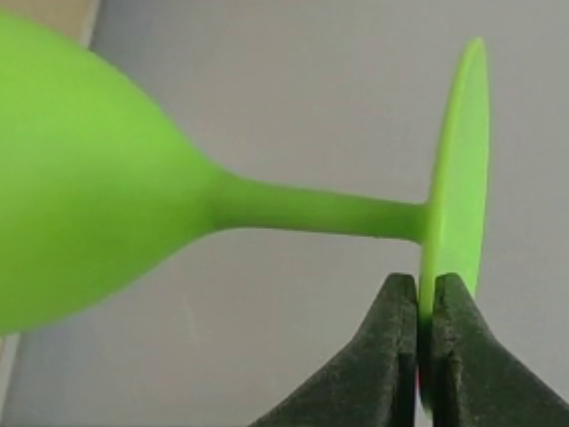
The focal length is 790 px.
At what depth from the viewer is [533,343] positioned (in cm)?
33.7

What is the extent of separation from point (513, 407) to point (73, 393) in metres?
0.47

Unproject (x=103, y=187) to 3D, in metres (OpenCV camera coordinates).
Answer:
(-0.034, -0.005, 0.159)

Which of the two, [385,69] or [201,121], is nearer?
[385,69]

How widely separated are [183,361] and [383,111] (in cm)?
18.4

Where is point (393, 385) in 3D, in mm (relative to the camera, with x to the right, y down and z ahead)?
(12, 20, 89)

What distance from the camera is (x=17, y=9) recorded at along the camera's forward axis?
19.14 inches

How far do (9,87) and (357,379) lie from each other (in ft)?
0.33

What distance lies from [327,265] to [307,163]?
0.06 meters

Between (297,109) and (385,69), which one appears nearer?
(385,69)

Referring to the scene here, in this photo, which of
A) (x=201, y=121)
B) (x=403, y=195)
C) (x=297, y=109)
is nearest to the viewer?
(x=403, y=195)

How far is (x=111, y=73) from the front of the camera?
176 mm

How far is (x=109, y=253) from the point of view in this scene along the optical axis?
0.16 meters

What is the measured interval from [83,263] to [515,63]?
0.874 ft

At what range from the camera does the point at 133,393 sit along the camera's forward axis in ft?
1.60

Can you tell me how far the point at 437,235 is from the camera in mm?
136

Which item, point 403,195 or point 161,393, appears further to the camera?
point 161,393

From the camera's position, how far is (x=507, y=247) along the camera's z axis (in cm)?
35.3

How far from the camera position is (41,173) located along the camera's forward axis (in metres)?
0.16

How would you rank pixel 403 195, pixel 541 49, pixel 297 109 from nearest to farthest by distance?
pixel 541 49, pixel 403 195, pixel 297 109

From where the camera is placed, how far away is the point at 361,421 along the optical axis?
0.08 meters

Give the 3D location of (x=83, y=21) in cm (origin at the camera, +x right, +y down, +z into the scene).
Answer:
(-12.4, -12.1, 52.1)

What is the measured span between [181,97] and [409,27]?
0.16 metres
